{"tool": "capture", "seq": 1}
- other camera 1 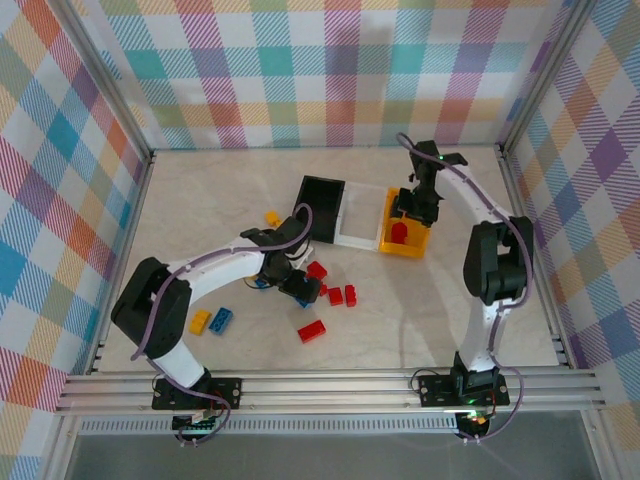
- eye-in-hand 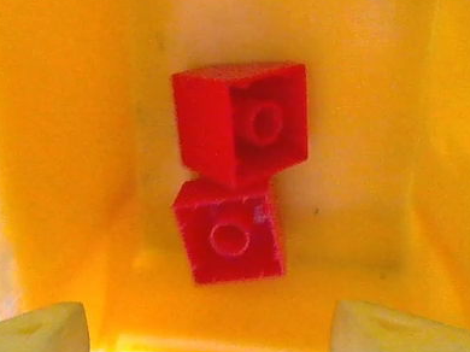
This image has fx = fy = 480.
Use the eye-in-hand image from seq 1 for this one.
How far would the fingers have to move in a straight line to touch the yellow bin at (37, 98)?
0.064 m
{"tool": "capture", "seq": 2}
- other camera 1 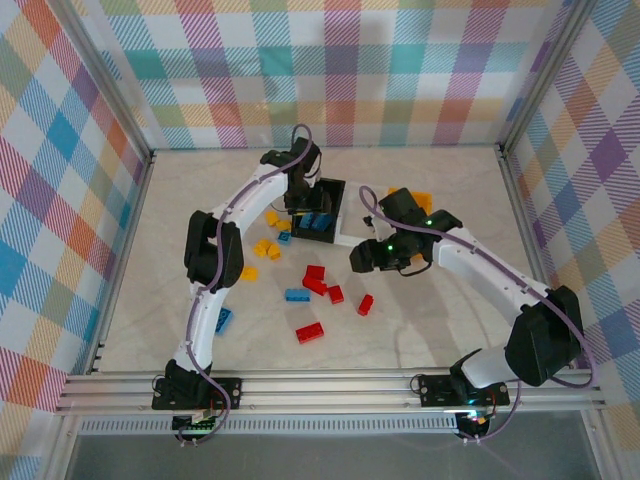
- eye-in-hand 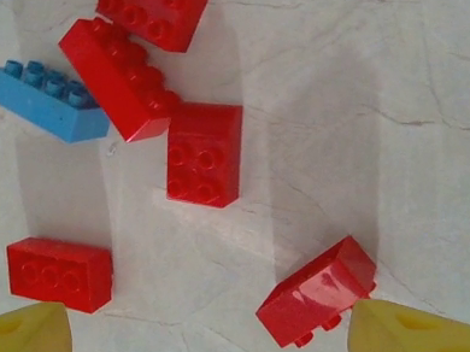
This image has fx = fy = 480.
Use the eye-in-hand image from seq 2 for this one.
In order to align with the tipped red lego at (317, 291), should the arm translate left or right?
right
